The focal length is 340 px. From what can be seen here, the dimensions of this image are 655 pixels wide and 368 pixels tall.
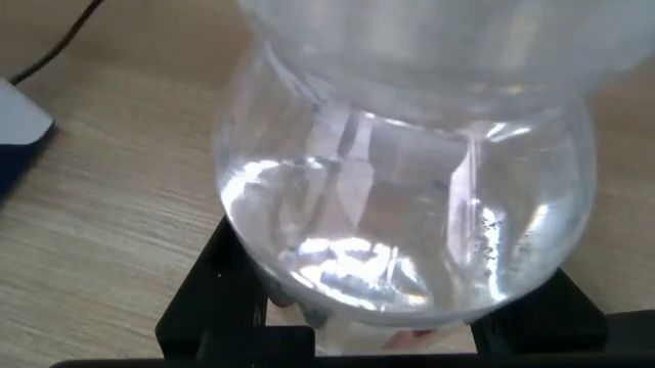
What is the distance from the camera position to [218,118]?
0.263 meters
